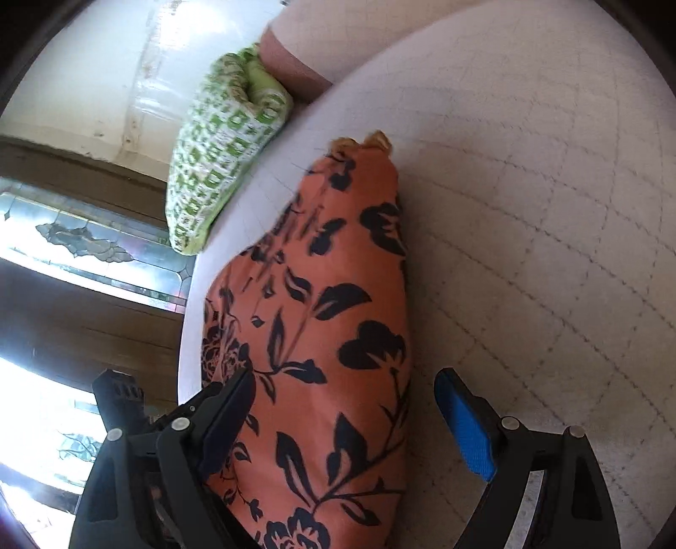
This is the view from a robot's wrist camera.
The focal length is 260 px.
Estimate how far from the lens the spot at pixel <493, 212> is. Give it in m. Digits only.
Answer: 0.131
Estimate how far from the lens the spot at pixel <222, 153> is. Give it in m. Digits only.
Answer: 0.436
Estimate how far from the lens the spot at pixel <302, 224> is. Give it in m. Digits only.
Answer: 0.173
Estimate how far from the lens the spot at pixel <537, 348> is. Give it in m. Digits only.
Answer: 0.097
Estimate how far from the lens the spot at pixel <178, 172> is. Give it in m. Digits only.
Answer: 0.494
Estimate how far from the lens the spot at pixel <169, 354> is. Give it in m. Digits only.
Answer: 0.997
